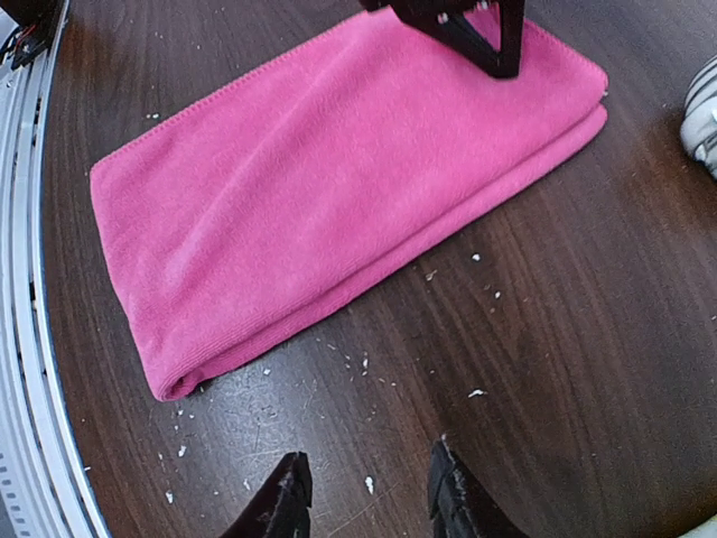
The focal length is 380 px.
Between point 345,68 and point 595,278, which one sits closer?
point 595,278

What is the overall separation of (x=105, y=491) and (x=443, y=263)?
249 millimetres

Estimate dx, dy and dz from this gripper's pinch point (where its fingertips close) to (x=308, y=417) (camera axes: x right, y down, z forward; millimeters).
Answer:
(-29, 19, 83)

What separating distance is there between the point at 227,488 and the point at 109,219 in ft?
0.562

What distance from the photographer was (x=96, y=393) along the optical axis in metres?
0.187

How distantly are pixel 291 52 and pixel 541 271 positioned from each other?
19.8cm

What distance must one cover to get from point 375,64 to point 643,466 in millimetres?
275

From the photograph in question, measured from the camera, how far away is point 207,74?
23.0cm

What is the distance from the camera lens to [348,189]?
184 mm

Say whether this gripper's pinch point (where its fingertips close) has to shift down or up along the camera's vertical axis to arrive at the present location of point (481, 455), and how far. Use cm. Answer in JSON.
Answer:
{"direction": "down", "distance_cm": 3.7}

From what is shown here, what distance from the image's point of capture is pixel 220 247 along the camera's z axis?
0.600ft

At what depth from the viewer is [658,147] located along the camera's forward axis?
188 millimetres

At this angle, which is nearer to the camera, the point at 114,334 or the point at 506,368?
the point at 506,368

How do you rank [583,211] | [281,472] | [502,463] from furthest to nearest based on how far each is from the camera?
[583,211]
[502,463]
[281,472]

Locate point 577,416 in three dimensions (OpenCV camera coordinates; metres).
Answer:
(0.108, 0.076, 0.161)

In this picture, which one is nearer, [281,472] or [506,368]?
[281,472]

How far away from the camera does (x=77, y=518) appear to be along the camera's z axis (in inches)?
6.64

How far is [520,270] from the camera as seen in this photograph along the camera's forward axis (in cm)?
18.1

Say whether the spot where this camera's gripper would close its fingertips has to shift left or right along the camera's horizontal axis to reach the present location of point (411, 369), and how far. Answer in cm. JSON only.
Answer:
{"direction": "right", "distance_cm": 2.1}

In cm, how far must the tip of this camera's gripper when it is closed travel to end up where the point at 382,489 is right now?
9.0

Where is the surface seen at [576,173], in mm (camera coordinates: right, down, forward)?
(121, -53, 189)

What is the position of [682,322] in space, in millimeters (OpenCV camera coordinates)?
(184, 32, 164)

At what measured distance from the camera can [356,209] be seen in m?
0.180

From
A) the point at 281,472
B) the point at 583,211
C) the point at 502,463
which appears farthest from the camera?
the point at 583,211

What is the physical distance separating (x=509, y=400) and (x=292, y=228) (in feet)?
0.442

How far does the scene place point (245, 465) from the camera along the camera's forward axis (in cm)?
17.2

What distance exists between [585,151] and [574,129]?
0.72 inches
